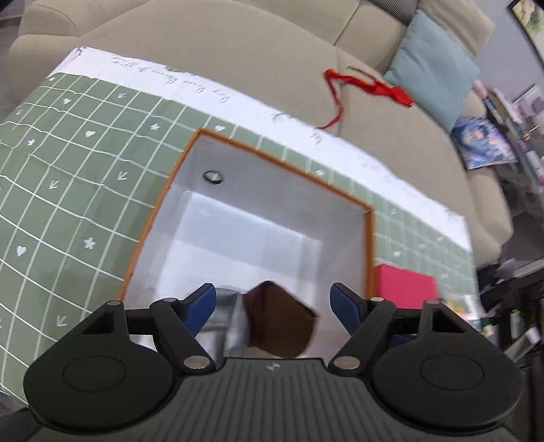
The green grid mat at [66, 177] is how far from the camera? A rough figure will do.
approx. 24 cm

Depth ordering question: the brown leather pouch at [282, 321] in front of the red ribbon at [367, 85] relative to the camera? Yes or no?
yes

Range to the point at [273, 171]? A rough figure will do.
approx. 25 cm

